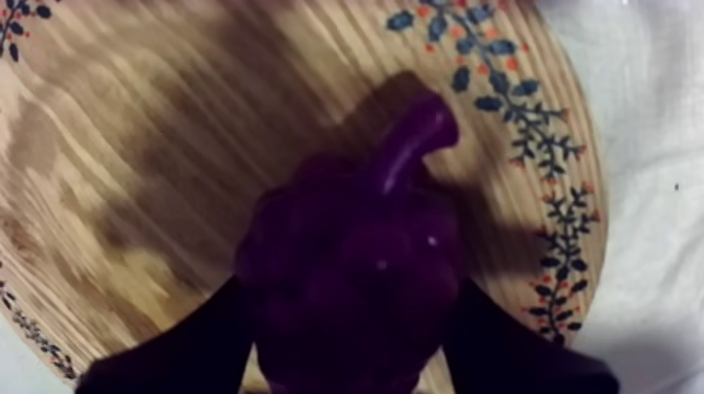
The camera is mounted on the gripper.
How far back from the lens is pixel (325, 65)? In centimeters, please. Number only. 10.9
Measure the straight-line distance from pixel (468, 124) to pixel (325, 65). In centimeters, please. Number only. 4.4
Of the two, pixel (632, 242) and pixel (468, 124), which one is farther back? pixel (632, 242)
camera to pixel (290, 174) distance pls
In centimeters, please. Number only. 12.7
